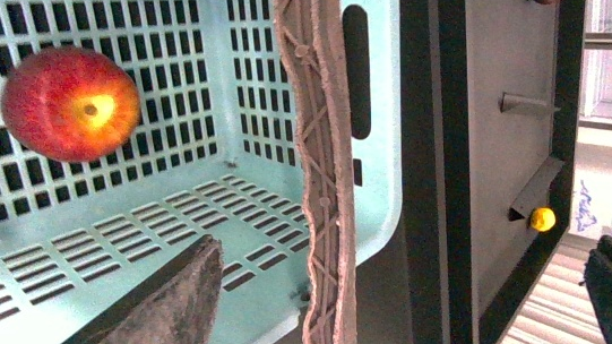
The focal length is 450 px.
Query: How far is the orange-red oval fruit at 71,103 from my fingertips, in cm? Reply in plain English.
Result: Roughly 28.3 centimeters.
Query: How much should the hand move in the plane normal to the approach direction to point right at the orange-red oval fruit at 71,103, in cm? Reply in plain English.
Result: It's 19.9 centimeters left and 4.9 centimeters down.
